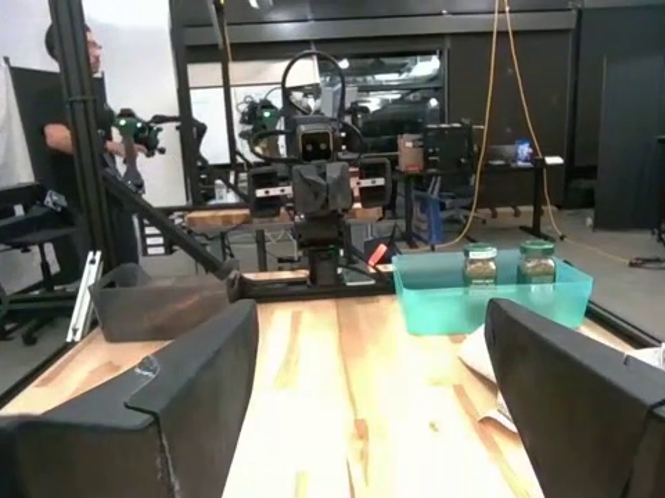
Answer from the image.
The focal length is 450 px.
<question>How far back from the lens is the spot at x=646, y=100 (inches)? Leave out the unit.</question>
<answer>171.3</answer>
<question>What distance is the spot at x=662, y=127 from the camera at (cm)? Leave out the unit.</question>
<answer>436.0</answer>
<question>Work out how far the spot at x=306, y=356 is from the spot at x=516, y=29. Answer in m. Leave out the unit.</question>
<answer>5.180</answer>
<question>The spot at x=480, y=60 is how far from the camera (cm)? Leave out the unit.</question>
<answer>477.2</answer>
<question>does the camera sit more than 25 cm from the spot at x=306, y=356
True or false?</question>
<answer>True</answer>
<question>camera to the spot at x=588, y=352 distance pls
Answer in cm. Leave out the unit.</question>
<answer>7.5</answer>
